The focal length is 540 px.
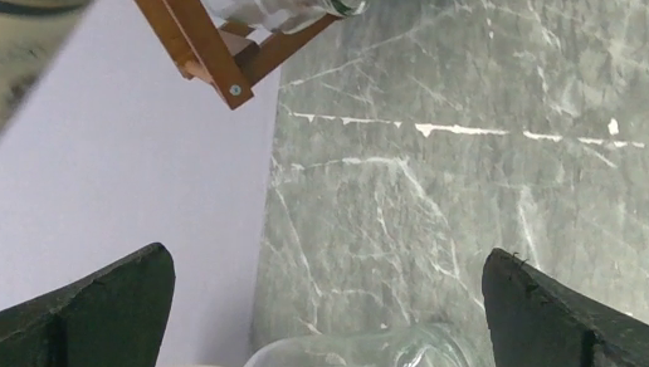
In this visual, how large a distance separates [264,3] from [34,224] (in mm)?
375

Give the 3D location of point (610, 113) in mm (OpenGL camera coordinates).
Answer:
(165, 40, -305)

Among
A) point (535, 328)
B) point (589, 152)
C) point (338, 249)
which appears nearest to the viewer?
point (535, 328)

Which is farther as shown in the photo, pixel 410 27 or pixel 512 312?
pixel 410 27

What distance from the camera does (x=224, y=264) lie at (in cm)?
69.0

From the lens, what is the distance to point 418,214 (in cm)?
44.4

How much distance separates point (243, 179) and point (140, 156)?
0.412ft

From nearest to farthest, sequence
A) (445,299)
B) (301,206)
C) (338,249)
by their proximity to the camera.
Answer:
(445,299), (338,249), (301,206)

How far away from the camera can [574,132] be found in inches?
12.81

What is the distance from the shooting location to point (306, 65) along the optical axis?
2.060 feet

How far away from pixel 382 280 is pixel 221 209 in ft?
0.90

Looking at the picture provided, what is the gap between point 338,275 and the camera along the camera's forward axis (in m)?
0.54

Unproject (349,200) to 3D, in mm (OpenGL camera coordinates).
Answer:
(25, -17, -534)

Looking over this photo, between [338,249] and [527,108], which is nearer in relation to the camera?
[527,108]

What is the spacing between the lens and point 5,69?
6.35 inches

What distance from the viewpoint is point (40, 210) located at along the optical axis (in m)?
0.58

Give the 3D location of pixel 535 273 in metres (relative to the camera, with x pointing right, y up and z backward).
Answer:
(0.048, -0.021, -0.121)

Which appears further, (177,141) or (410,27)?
(177,141)

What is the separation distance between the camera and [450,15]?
426mm

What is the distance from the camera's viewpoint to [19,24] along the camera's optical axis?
5.78 inches

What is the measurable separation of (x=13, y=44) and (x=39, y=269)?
51.0cm

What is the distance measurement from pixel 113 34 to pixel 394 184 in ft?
1.15

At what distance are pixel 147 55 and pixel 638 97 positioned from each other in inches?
19.58
